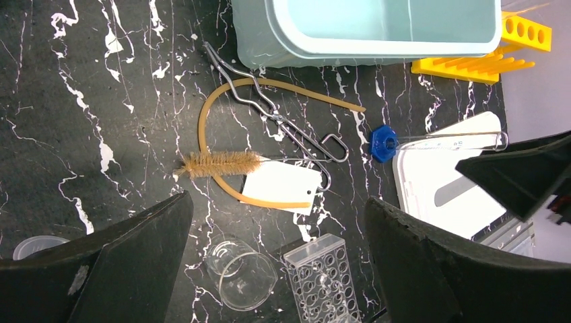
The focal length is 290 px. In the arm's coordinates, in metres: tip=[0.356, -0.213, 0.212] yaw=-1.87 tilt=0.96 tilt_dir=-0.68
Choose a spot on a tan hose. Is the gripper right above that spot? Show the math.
Tan hose: at (240, 82)
Going straight down, the gripper lands at: (199, 178)
Offset right in the image: about 0.050 m
Offset up in the image: about 0.109 m
Image right, in the arm's axes = (cos(yaw), sin(yaw)) = (cos(-1.87), sin(-1.87)) = (-0.295, -0.956)
Image up, in the arm's axes = (-sin(yaw), cos(yaw)) = (0.956, -0.295)
Move = offset right * image right + offset up * image up = 0.050 * (-0.295, -0.956) + 0.109 * (0.956, -0.295) = (0.089, -0.080) m
Target = tip + move = (0.356, -0.213) + (0.089, -0.080) = (0.445, -0.293) m
Distance to move = sqrt(0.089^2 + (-0.080)^2) = 0.120 m
Lined up (within 0.02 m)? 0.120 >= 0.02, so no
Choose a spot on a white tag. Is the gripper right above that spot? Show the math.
White tag: at (282, 182)
Going straight down, the gripper lands at: (199, 178)
Offset right in the image: about 0.106 m
Offset up in the image: about -0.008 m
Image right, in the arm's axes = (cos(yaw), sin(yaw)) = (cos(-1.87), sin(-1.87)) = (-0.295, -0.956)
Image up, in the arm's axes = (-sin(yaw), cos(yaw)) = (0.956, -0.295)
Move = offset right * image right + offset up * image up = 0.106 * (-0.295, -0.956) + (-0.008) * (0.956, -0.295) = (-0.039, -0.099) m
Target = tip + move = (0.356, -0.213) + (-0.039, -0.099) = (0.317, -0.312) m
Distance to move = sqrt((-0.039)^2 + (-0.099)^2) = 0.106 m
Lined up (within 0.02 m)? 0.106 >= 0.02, so no
